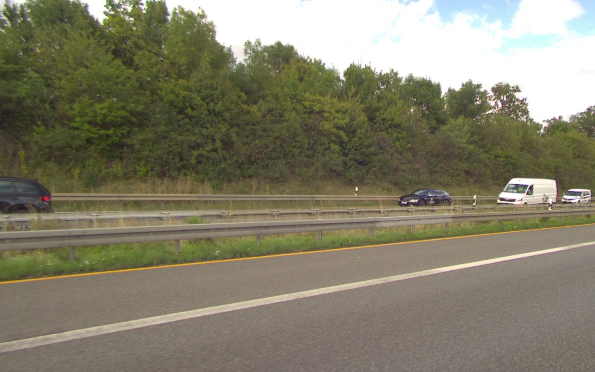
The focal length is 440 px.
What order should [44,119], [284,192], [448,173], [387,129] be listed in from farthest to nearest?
[448,173], [387,129], [284,192], [44,119]

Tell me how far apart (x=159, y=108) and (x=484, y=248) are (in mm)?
20849

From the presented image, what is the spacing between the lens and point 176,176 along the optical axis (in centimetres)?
2622

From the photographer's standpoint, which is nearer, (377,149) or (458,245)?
(458,245)

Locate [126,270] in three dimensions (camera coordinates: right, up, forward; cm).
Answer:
(-305, -146, 805)

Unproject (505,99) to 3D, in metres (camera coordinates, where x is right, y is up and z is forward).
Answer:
(31.81, 12.75, 64.67)

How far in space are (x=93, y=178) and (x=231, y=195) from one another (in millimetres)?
7033

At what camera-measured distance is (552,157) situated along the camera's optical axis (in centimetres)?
5597

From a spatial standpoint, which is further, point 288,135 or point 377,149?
point 377,149

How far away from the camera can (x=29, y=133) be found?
23.7 meters

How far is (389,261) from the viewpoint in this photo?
9.07 m

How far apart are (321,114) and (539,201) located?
18.0m

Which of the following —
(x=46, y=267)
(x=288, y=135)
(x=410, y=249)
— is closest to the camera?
(x=46, y=267)

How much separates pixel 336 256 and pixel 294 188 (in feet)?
67.7

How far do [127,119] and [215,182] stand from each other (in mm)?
6364

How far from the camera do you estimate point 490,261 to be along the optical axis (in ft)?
29.7

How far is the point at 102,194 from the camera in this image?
2130 centimetres

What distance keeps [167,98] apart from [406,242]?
19885 millimetres

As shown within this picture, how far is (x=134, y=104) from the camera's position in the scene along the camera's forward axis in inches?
1012

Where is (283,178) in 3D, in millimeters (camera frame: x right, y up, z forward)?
(-915, 478, 30505)

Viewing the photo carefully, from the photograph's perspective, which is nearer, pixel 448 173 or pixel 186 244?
pixel 186 244

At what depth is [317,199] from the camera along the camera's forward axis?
2964cm

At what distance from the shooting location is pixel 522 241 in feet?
41.5
